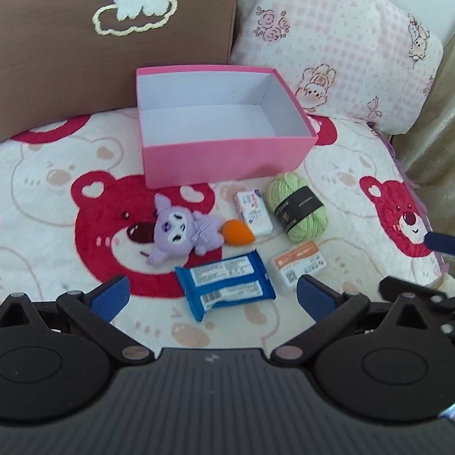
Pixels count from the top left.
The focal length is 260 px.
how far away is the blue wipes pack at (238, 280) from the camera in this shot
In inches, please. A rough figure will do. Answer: 14 in
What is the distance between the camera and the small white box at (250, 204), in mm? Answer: 431 mm
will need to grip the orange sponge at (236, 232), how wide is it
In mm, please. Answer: 41 mm
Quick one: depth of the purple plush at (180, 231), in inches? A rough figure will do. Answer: 15 in
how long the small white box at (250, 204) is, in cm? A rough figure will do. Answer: 8 cm
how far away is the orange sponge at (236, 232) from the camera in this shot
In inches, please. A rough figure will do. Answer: 15 in
